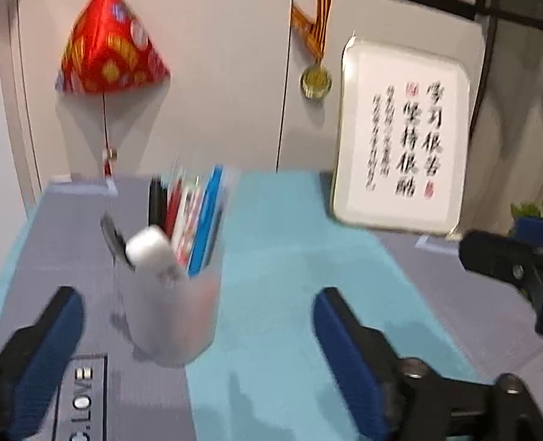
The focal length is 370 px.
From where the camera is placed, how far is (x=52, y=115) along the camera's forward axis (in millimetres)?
608

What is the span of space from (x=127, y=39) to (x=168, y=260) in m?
0.435

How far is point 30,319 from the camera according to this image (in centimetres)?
27.1

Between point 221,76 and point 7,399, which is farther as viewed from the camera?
point 221,76

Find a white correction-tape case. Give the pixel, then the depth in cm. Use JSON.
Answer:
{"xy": [148, 247], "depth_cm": 19.8}

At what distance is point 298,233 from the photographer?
448mm

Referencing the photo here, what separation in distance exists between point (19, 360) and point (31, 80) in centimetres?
69.4

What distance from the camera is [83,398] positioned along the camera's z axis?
8.89 inches

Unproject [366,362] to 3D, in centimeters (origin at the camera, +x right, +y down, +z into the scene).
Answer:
(2.5, 3.6, 8.7)

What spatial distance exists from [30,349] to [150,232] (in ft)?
0.420

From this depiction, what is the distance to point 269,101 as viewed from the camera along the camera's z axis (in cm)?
71.4

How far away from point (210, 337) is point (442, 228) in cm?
35.3

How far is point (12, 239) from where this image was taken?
667mm

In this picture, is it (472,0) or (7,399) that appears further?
(472,0)

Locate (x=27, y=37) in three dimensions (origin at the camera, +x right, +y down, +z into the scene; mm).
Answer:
(-438, -341, 508)

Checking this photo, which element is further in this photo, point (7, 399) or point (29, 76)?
point (29, 76)

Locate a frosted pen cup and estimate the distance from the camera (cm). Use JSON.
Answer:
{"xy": [174, 315], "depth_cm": 23.9}

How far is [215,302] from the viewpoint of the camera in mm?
269

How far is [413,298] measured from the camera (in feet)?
1.227
